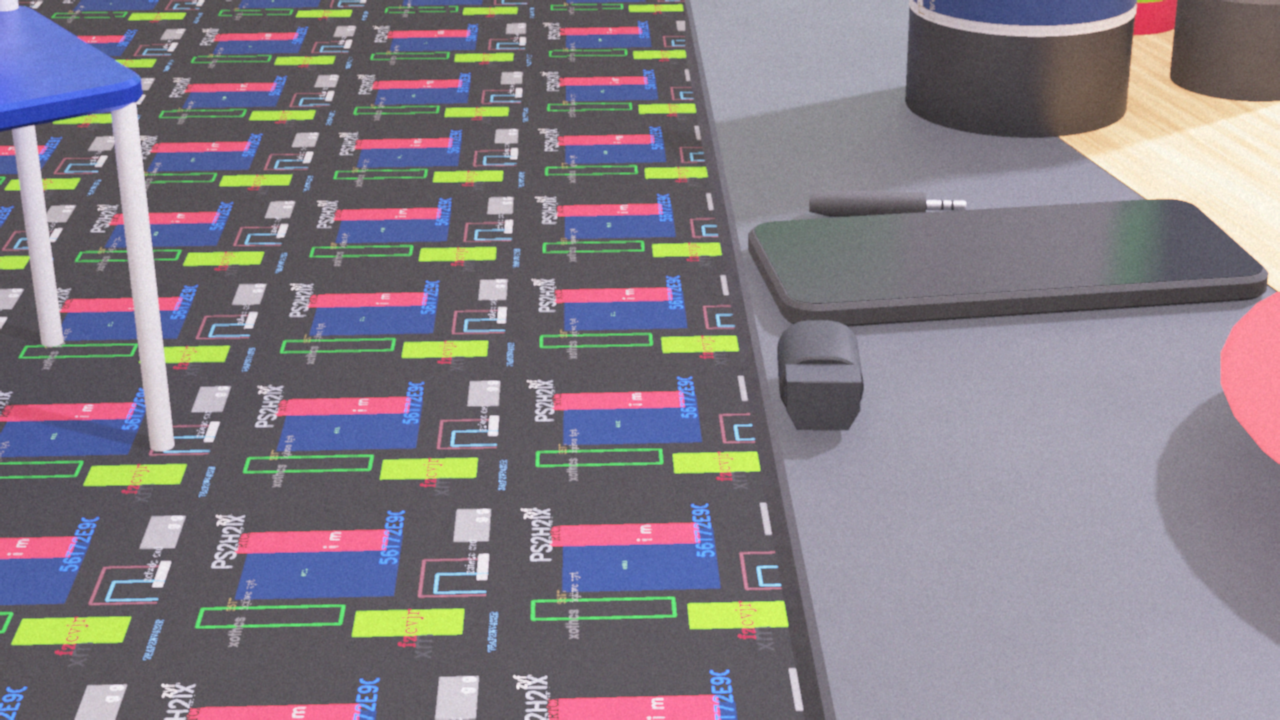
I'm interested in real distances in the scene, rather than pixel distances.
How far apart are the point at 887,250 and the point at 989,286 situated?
4.2 cm

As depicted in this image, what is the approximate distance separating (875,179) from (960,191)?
3.2cm

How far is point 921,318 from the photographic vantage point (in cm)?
63.9

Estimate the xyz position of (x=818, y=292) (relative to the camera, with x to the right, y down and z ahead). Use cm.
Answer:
(5.5, -2.1, 64.2)

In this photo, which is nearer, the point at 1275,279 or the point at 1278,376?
the point at 1278,376

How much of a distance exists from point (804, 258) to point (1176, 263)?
117mm

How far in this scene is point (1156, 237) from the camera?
0.68 metres

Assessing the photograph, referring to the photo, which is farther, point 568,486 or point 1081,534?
point 568,486

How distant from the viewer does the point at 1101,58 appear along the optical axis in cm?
79.7

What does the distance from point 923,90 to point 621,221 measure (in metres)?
2.41

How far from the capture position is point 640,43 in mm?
4126

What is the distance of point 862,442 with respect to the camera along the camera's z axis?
568 millimetres

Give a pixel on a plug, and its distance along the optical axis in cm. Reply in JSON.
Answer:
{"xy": [820, 375], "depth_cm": 56.7}

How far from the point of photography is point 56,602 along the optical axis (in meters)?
2.20

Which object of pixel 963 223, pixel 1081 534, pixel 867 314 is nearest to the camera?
pixel 1081 534

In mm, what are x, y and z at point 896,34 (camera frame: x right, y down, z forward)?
(115, -146, 938)

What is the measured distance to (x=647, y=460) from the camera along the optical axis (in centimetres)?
248.7

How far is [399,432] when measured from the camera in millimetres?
2561
